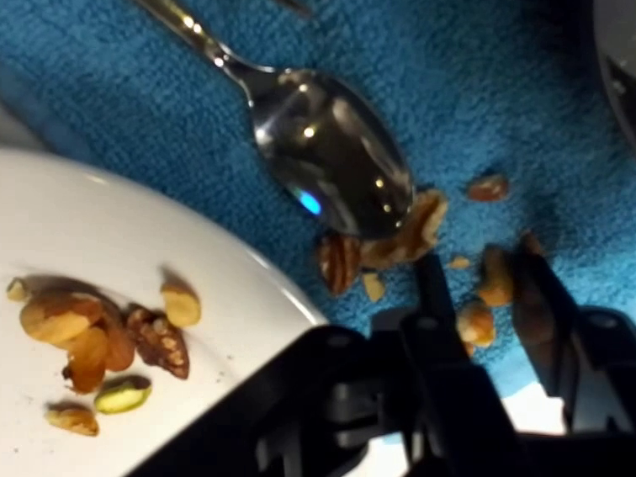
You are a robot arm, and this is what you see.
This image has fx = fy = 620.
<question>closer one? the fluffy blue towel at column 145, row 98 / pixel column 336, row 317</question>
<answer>The fluffy blue towel at column 145, row 98</answer>
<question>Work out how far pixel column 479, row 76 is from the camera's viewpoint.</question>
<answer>14.4 cm</answer>
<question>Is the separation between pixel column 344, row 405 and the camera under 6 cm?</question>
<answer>No</answer>
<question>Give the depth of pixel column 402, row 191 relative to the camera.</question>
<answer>15.3 cm</answer>
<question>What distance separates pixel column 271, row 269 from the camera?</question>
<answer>15.6 cm</answer>
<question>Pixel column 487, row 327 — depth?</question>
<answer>17.5 cm</answer>
